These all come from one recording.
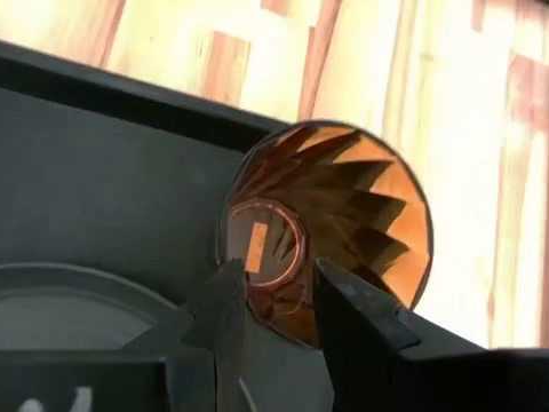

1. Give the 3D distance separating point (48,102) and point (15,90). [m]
0.020
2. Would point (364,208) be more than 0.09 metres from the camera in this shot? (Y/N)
Y
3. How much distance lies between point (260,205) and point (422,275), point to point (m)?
0.126
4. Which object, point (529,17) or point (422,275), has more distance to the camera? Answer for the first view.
point (529,17)
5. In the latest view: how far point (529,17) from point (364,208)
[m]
0.318
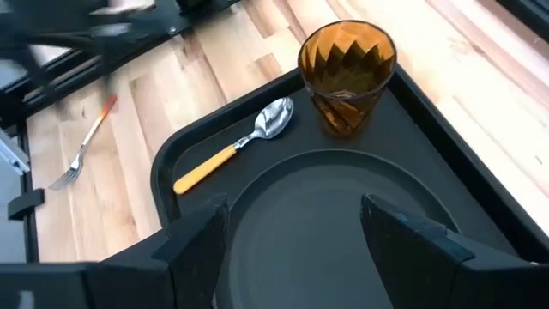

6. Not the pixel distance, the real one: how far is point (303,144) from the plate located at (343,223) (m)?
0.110
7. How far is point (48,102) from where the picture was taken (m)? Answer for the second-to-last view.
0.225
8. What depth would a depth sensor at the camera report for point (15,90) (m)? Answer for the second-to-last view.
0.219
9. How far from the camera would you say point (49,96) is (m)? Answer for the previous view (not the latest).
0.224
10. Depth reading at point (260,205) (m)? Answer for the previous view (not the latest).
0.255
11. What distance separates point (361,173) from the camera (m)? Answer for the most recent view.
0.315
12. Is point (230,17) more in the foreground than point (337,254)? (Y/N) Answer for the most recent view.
N
